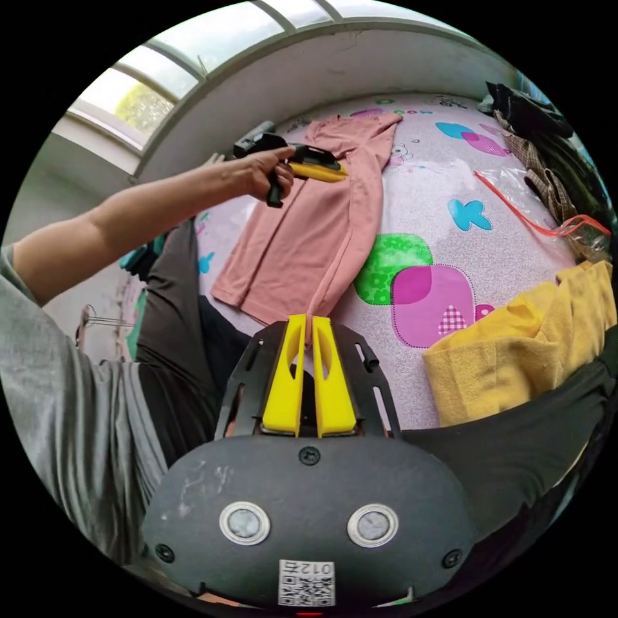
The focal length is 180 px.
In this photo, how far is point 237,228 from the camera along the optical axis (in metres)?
0.48

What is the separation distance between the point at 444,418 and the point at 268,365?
0.712ft

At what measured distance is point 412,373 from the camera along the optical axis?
22.4 centimetres

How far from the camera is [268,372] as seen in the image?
76 mm

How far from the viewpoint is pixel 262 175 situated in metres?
0.21

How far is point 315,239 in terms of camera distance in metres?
0.34

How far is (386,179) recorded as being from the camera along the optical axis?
12.22 inches

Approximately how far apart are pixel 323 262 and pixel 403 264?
14.0 cm

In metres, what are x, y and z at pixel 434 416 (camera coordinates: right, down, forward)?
(0.177, 0.143, 0.193)

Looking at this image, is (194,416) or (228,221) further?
(228,221)

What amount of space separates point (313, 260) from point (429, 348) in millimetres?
247

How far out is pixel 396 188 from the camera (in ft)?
0.97

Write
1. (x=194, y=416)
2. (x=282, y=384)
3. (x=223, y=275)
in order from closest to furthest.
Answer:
(x=282, y=384) < (x=194, y=416) < (x=223, y=275)

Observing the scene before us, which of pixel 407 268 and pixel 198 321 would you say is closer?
pixel 407 268

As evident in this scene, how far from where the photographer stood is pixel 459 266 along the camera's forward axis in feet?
0.72

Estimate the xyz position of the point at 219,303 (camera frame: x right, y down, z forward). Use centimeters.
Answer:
(-23.1, -2.8, 42.7)

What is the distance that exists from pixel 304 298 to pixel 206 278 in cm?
35.6

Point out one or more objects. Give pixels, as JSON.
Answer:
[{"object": "folded mustard-yellow garment", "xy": [515, 347]}]
